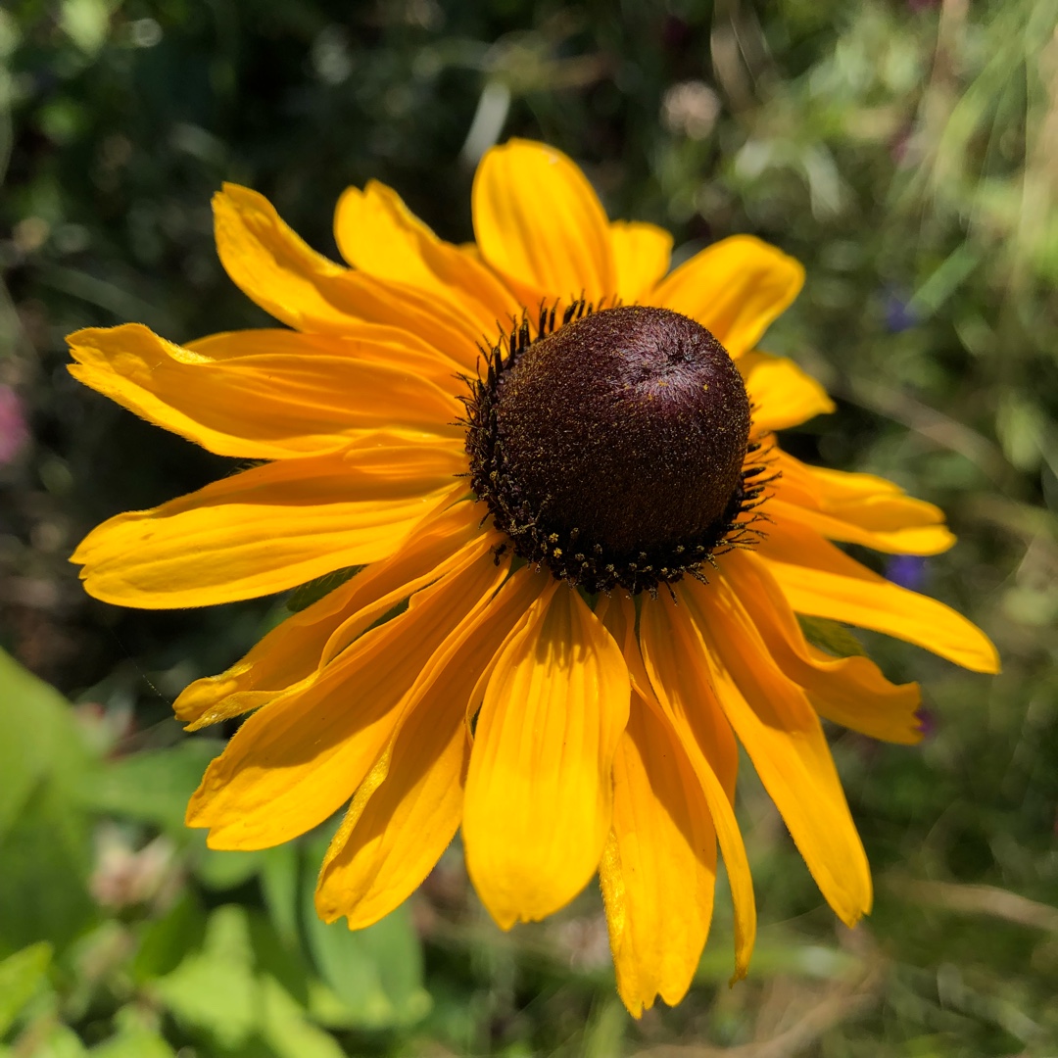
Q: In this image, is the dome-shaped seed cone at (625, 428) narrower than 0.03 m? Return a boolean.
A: True
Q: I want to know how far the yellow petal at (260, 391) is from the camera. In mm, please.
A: 93 mm
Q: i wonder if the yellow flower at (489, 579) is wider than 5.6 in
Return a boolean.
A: False
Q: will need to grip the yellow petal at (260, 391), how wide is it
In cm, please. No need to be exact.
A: 1 cm
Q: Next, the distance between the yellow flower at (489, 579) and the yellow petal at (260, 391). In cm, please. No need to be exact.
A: 2 cm
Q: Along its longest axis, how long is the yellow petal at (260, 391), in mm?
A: 28 mm
